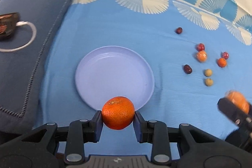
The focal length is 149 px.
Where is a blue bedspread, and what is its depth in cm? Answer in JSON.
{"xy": [123, 28], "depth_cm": 49.1}
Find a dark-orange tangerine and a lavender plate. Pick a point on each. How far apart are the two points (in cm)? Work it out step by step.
Dark-orange tangerine: pixel (118, 113), depth ≈ 13.0 cm
Lavender plate: pixel (102, 72), depth ≈ 38.9 cm
Gap across the image ≈ 6.1 cm
Depth gap = 38.9 − 13.0 = 25.9 cm
Straight-line distance = √(gap across the image² + depth gap²) = √(6.1² + 25.9²) = 26.6 cm
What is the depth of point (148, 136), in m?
0.098
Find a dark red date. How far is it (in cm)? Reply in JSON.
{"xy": [187, 69], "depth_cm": 42.5}
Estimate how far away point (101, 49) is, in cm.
40.4
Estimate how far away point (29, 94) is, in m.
0.289
